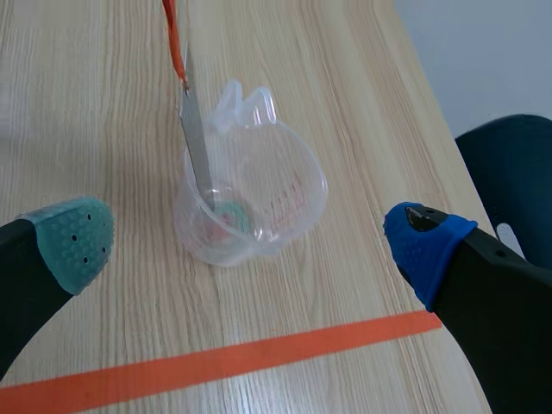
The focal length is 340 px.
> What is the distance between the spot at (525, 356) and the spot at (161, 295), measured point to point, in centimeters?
21.8 centimeters
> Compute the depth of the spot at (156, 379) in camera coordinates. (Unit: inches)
8.4 inches
